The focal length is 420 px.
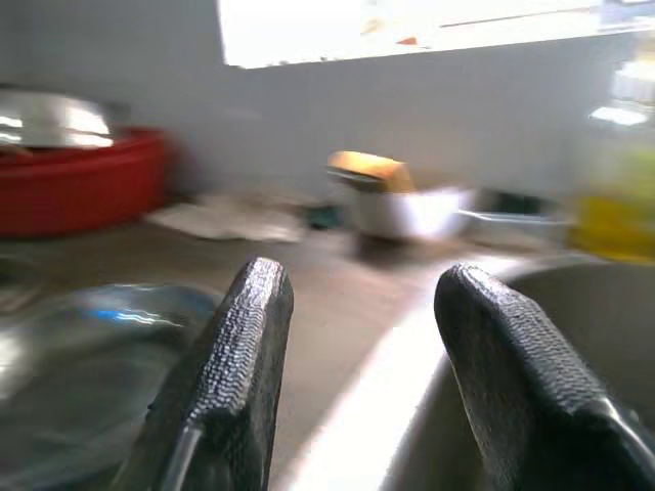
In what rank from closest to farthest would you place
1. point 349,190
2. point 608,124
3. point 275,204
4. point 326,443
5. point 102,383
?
point 326,443
point 102,383
point 608,124
point 349,190
point 275,204

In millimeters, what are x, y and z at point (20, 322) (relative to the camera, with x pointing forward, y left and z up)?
(251, 190, -51)

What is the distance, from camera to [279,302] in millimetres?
83

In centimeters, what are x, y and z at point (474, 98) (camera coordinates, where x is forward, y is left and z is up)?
(44.0, -15.4, 15.0)

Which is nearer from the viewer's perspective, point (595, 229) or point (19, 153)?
point (595, 229)

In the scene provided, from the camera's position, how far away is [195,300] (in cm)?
26.7

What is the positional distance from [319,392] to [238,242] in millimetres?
264

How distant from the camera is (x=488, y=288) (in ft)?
0.27

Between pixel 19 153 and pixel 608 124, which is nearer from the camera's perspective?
pixel 608 124

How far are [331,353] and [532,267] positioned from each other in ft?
0.66

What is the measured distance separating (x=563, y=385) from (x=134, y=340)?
0.27 metres

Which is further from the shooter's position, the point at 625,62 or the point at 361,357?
the point at 625,62

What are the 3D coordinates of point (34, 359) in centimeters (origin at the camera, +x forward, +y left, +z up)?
(24.6, 17.8, -7.2)

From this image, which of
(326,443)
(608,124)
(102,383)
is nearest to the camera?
(326,443)

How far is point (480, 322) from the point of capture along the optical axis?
7.8cm

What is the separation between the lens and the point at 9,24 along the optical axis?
34.03 inches

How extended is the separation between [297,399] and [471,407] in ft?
0.50

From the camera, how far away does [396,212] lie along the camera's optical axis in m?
0.39

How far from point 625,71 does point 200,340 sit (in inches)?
17.33

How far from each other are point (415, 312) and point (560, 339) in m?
0.23

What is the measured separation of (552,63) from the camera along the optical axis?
0.39 meters

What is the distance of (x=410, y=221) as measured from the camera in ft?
1.30

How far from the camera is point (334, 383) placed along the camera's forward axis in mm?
227
